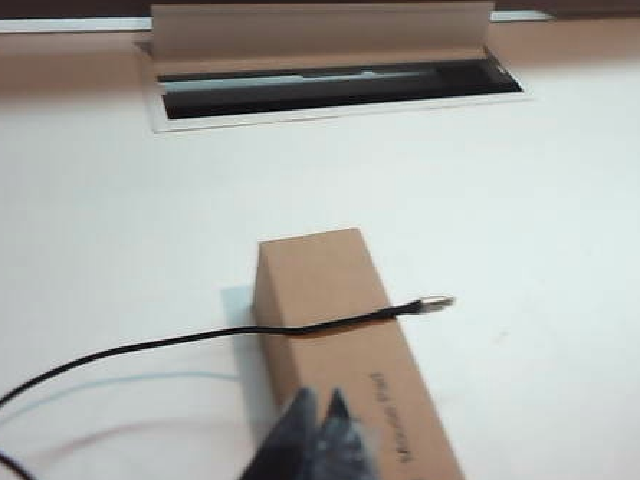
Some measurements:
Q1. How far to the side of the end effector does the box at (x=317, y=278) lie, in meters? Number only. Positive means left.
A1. 0.033

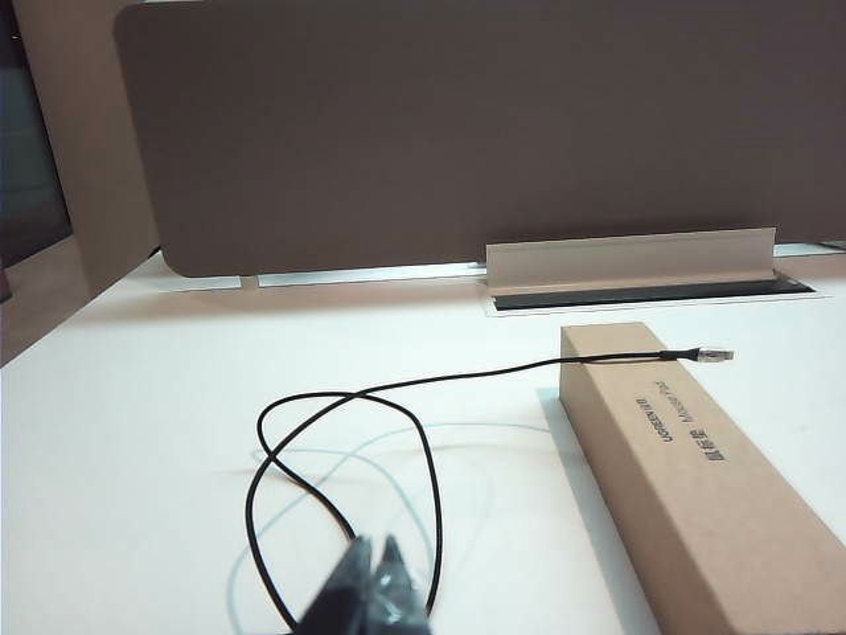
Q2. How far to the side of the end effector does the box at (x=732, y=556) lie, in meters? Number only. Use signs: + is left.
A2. -0.132

